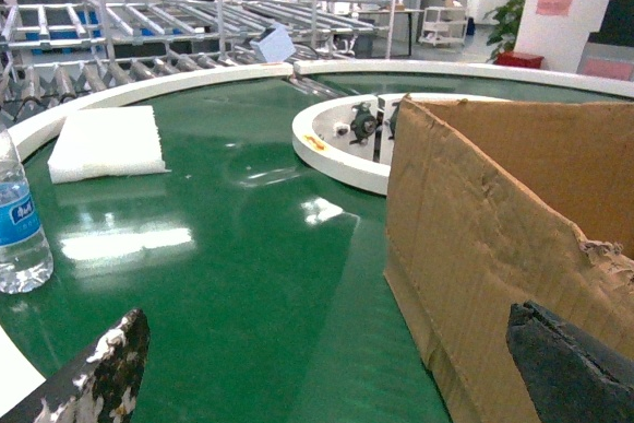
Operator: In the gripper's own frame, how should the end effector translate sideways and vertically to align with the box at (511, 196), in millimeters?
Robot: 106 millimeters right, then 36 millimeters down
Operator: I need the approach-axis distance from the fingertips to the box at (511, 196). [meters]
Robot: about 0.132 meters
